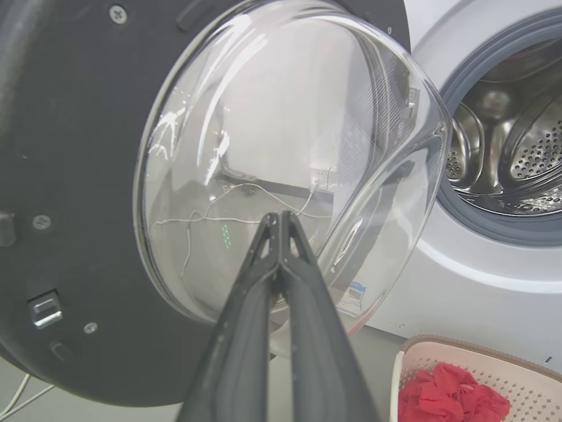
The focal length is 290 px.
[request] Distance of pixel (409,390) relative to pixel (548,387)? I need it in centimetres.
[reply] approx. 22.9 cm
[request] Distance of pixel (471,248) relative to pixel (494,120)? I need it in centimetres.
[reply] approx. 41.9 cm
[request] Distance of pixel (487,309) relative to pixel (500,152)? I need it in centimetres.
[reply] approx. 44.4 cm
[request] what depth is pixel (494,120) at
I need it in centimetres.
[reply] approx. 70.6 cm
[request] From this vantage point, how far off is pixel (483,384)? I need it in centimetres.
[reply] approx. 50.6 cm
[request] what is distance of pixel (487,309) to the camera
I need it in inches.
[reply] approx. 20.7 in
